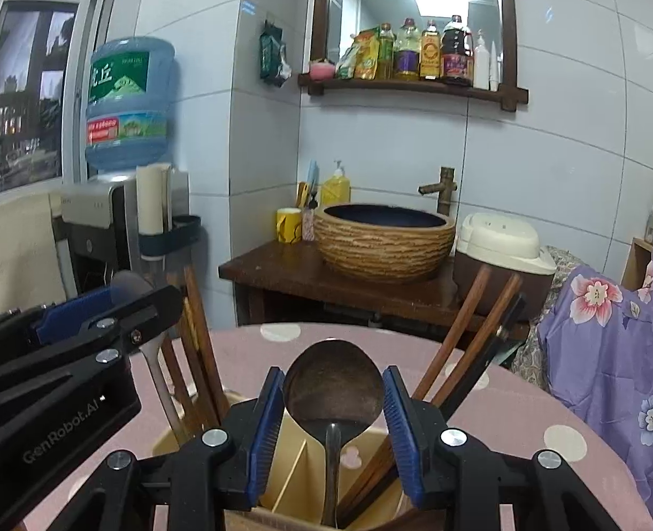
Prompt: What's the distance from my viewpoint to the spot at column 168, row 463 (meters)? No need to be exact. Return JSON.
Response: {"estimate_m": 0.07}

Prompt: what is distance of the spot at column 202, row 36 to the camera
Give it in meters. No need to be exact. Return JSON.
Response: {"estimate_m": 0.74}

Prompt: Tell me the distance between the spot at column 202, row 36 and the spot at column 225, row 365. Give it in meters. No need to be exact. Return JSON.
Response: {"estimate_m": 0.90}

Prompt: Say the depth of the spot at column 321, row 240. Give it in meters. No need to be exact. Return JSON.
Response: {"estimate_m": 0.81}

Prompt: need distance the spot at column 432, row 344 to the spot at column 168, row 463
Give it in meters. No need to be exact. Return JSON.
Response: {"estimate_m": 0.52}

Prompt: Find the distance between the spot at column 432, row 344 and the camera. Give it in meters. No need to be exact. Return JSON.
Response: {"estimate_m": 0.53}

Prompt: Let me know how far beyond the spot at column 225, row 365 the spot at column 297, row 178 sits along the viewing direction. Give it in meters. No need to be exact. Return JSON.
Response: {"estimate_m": 0.75}

